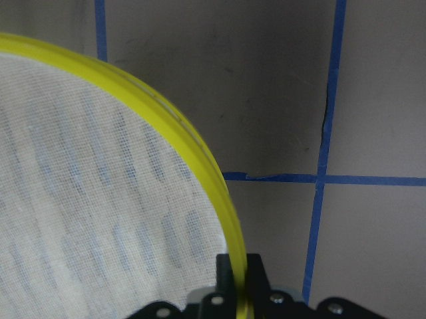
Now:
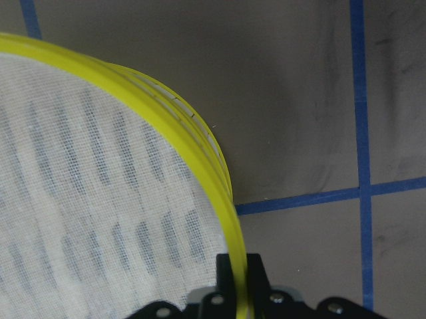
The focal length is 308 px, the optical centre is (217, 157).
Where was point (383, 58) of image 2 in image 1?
hidden
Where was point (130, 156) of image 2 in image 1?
moved
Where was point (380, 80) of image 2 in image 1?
hidden
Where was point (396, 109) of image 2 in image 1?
hidden
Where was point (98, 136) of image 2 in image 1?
moved
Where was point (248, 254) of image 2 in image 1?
on the gripper
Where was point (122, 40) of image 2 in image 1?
out of view
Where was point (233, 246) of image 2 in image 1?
moved
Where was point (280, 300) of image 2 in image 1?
on the gripper
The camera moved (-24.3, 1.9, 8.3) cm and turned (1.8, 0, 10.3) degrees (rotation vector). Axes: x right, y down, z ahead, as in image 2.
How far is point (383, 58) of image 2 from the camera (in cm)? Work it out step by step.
Same point in image 1: hidden, so can't triangulate
Estimated depth ≈ 23.9 cm
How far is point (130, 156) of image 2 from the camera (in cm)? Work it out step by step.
Same point in image 1: it moved, so can't triangulate
Estimated depth ≈ 15.9 cm
